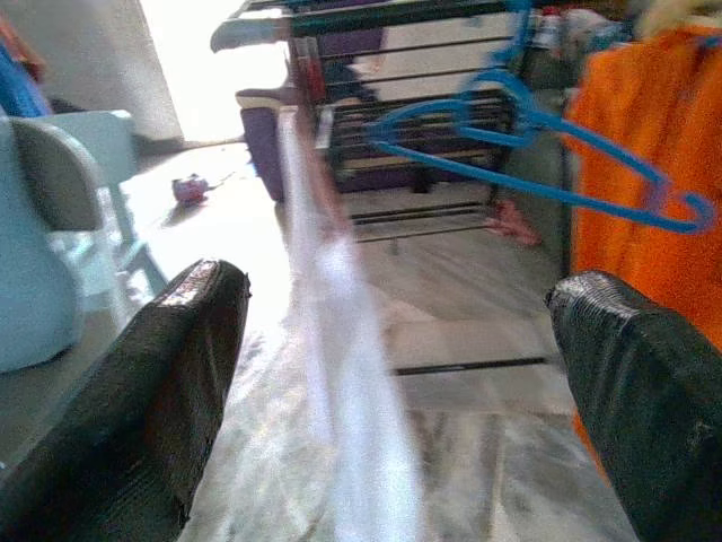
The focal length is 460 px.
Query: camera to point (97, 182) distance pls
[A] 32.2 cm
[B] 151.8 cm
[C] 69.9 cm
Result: [C] 69.9 cm
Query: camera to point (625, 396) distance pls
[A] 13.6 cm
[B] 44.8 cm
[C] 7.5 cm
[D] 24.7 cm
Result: [C] 7.5 cm
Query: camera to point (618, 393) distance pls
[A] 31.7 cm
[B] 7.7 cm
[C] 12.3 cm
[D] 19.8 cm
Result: [B] 7.7 cm
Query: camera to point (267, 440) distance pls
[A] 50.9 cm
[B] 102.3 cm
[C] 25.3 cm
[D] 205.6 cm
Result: [B] 102.3 cm
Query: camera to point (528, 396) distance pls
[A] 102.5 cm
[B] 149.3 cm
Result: [A] 102.5 cm
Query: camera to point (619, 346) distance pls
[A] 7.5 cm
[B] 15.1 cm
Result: [A] 7.5 cm
